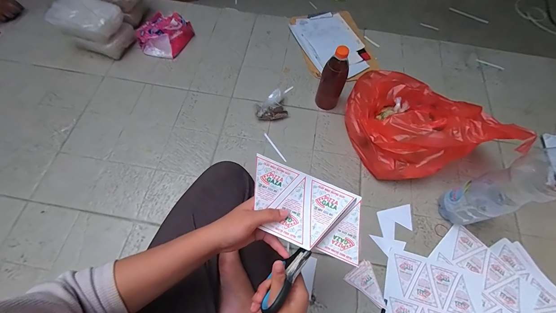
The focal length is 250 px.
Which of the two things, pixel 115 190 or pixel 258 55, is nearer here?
pixel 115 190

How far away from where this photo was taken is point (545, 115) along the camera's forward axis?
0.79m

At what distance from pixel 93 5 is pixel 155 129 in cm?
40.3

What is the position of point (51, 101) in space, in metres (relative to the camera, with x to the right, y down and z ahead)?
(-0.658, -0.160, 0.740)

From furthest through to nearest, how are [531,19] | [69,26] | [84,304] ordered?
[531,19] > [69,26] > [84,304]

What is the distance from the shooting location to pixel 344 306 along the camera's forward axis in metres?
0.55

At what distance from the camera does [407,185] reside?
671mm

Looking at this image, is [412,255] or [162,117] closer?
[412,255]

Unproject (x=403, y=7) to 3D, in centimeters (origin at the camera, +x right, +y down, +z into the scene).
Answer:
(67.1, -79.1, 135.6)

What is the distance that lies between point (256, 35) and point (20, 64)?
76.9 centimetres

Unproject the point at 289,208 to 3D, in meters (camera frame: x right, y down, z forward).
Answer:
(0.016, 0.071, 0.346)

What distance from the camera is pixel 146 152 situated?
68.3 centimetres

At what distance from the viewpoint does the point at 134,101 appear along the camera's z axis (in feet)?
2.46

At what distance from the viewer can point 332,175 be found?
67.8 cm

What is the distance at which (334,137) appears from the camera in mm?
728

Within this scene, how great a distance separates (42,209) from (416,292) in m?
0.89

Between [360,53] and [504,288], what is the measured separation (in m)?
0.74

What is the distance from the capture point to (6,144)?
67.6 centimetres

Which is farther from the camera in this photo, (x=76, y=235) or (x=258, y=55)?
(x=258, y=55)

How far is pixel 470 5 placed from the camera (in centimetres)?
137.3

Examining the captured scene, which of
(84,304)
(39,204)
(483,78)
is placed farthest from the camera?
(483,78)

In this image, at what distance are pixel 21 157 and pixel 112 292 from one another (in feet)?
2.02

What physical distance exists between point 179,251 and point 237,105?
524mm
